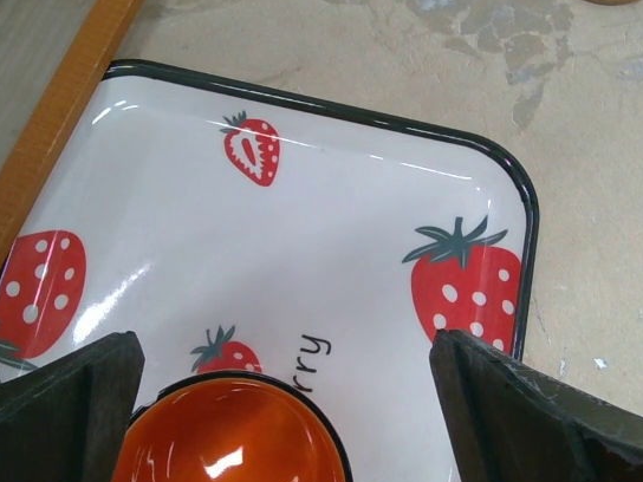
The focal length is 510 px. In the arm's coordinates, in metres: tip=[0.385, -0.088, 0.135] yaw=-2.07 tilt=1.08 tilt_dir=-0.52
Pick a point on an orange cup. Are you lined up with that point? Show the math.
Orange cup: pixel (227, 466)
Spot straight below the gripper: (291, 363)
Offset right in the picture ~ -0.029 m
Offset up in the picture ~ -0.048 m
Picture right, in the arm's axes = (cos(yaw), sin(yaw)) = (cos(-2.07), sin(-2.07)) = (-0.479, -0.878)
Picture up, in the arm's axes = (-sin(yaw), cos(yaw)) = (0.878, -0.479)
Move = offset right * picture right + offset up * picture up = -0.029 * (-0.479, -0.878) + (-0.048) * (0.878, -0.479) = (-0.028, 0.048) m
New position = tip + move = (0.385, -0.088) + (-0.028, 0.048) = (0.357, -0.040) m
Length of the move = sqrt((-0.028)**2 + 0.048**2) = 0.056 m
Lined up (within 0.02 m)? 0.056 >= 0.02, so no
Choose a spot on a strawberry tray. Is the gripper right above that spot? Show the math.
Strawberry tray: pixel (504, 164)
Spot straight below the gripper: (291, 363)
Offset right in the picture ~ 0.115 m
Offset up in the picture ~ 0.105 m
Picture right, in the arm's axes = (cos(yaw), sin(yaw)) = (cos(-2.07), sin(-2.07)) = (-0.479, -0.878)
Picture up, in the arm's axes = (-sin(yaw), cos(yaw)) = (0.878, -0.479)
Move = offset right * picture right + offset up * picture up = 0.115 * (-0.479, -0.878) + 0.105 * (0.878, -0.479) = (0.037, -0.151) m
New position = tip + move = (0.385, -0.088) + (0.037, -0.151) = (0.422, -0.239) m
Length of the move = sqrt(0.037**2 + (-0.151)**2) = 0.155 m
Lined up (within 0.02 m)? 0.155 >= 0.02, so no
